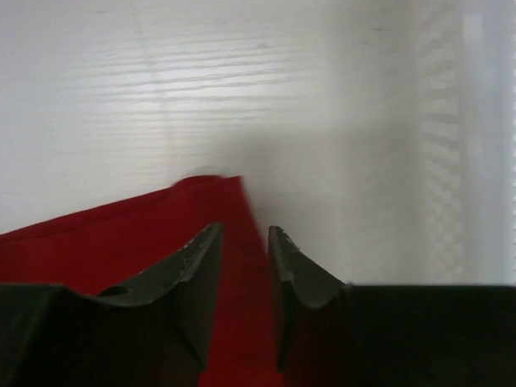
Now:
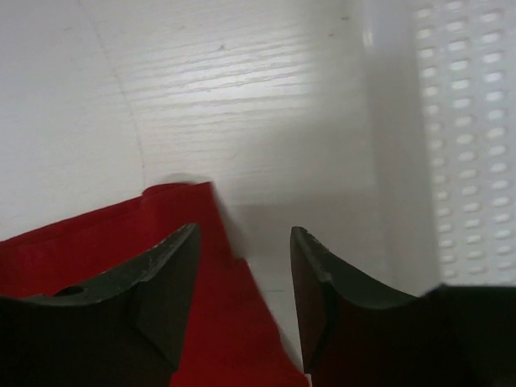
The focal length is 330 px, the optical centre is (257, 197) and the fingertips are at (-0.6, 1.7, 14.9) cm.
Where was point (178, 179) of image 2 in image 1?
[207, 171]
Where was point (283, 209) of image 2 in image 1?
[312, 206]
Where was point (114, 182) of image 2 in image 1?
[140, 173]
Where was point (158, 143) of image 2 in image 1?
[190, 134]
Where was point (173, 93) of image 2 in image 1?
[209, 86]
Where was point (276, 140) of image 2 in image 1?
[309, 138]
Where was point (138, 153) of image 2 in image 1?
[167, 143]
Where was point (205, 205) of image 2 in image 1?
[233, 199]
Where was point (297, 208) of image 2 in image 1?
[328, 205]
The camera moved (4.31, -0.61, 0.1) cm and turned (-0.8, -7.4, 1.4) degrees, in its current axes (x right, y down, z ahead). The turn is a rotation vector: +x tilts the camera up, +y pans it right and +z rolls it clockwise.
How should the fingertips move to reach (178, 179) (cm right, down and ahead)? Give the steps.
Same point in image 1: (207, 171)
Lens distortion: small
With the camera's turn undone = (207, 171) rotated by (0.8, 7.4, -1.4) degrees = (249, 167)
Shift in x = 249 − 178 = 71 px
Pixels from centre = 249 − 257 = -8 px
Depth = (focal length × move right − pixels from centre × move ahead) ÷ shift = (330 × 4.31 − (-8) × 0.1) ÷ 71 = (1422.3 − (-0.8)) ÷ 71 = 1423.1 ÷ 71 = 20.0 cm
Right of the camera = (x − centre x) × depth ÷ focal length = (178 − 257) × 20.0 ÷ 330 = -4.8 cm
Down from the camera = (y − centre y) × depth ÷ focal length = (179 − 197) × 20.0 ÷ 330 = -1.1 cm
From the fingertips = (right, down, depth) − fingertips = (-4.8, -1.1, 20.0) − (-0.6, 1.7, 14.9) = (-4.2, -2.8, 5.1) cm
Would closing now pinch that exact spot? no
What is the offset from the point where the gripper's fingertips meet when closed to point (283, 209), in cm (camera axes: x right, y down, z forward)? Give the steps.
Same point in image 1: (312, 206)
Lens distortion: small
With the camera's turn undone = (312, 206) rotated by (0.8, 7.4, -1.4) degrees = (357, 200)
Shift in x = 357 − 283 = 74 px
Pixels from centre = 357 − 257 = 100 px
Depth = (focal length × move right − pixels from centre × move ahead) ÷ shift = (330 × 4.31 − 100 × 0.1) ÷ 74 = (1422.3 − 10) ÷ 74 = 1412.3 ÷ 74 = 19.1 cm
Right of the camera = (x − centre x) × depth ÷ focal length = (283 − 257) × 19.1 ÷ 330 = 1.5 cm
Down from the camera = (y − centre y) × depth ÷ focal length = (209 − 197) × 19.1 ÷ 330 = 0.7 cm
From the fingertips = (right, down, depth) − fingertips = (1.5, 0.7, 19.1) − (-0.6, 1.7, 14.9) = (2.1, -1.0, 4.2) cm
Would closing now pinch that exact spot? no
